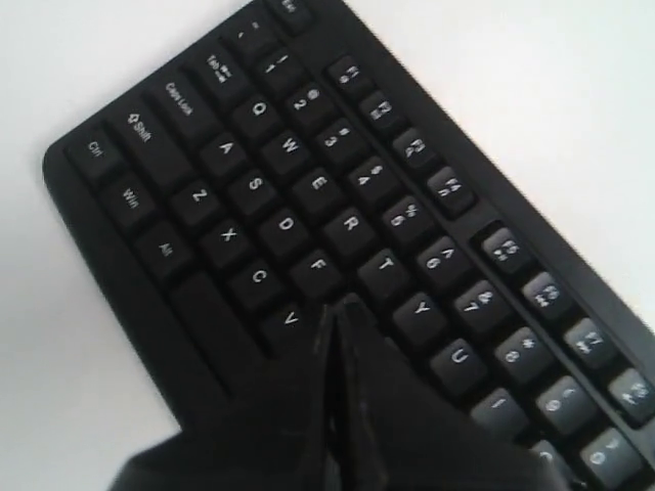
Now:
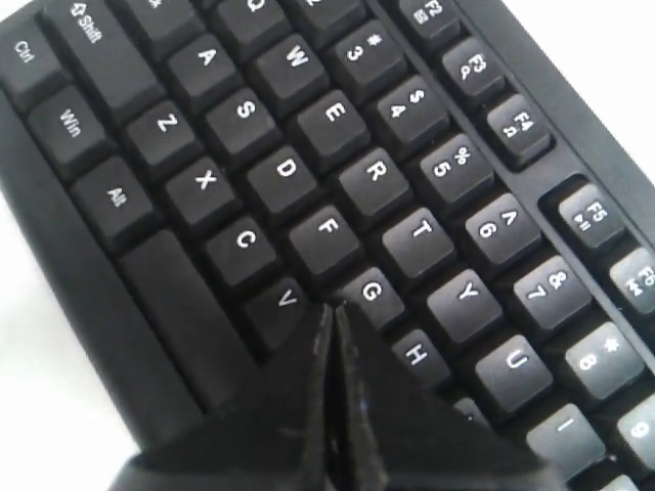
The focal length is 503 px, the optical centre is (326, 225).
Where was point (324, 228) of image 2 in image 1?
[315, 266]
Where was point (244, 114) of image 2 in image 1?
[254, 186]
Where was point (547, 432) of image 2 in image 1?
[485, 409]
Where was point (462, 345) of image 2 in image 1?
[419, 347]
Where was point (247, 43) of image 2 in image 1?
[254, 137]
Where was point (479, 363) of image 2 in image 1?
[432, 360]
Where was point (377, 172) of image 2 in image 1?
[351, 224]
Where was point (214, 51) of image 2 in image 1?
[231, 144]
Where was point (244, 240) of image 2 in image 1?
[257, 277]
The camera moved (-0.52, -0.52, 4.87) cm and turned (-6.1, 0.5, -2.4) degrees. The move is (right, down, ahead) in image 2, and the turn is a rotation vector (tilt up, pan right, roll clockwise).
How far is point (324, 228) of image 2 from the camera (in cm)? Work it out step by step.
Match in image 1: (315, 266)
Lens distortion: small
With the camera's turn undone = (315, 266) rotated by (6.1, -0.5, 2.4) degrees = (310, 212)
Disparity in y = 212 - 228 = -16 px
Pixels from centre = 212 - 225 = -13 px
Depth = (focal length * move down - pixels from centre * move ahead) / disparity = (503 * (-0.52) - (-13) * 4.87) / (-16) = (-261.56 - (-63.31)) / (-16) = -198.25 / (-16) = 12.4 cm
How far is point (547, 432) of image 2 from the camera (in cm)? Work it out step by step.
Match in image 1: (485, 409)
Lens distortion: small
With the camera's turn undone = (485, 409) rotated by (6.1, -0.5, 2.4) degrees = (469, 356)
Disparity in x = 469 - 547 = -78 px
Pixels from centre = 469 - 326 = 143 px
Depth = (focal length * move right - pixels from centre * move ahead) / disparity = (503 * (-0.52) - 143 * 4.87) / (-78) = (-261.56 - 696.41) / (-78) = -957.97 / (-78) = 12.3 cm
